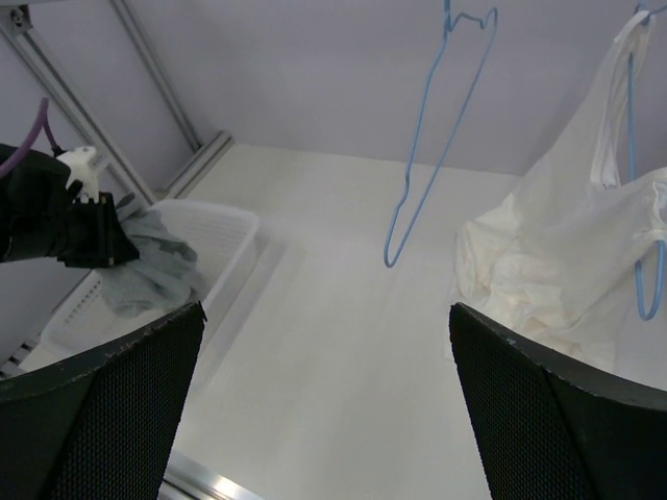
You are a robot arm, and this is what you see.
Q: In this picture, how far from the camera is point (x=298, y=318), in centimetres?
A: 70.6 cm
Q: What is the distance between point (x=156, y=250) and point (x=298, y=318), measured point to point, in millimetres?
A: 254 mm
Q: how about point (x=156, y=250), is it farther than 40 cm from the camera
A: yes
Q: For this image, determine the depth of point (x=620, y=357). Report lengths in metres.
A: 0.558 m
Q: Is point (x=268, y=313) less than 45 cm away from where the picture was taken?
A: no
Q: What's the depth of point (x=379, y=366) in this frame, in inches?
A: 24.4 in
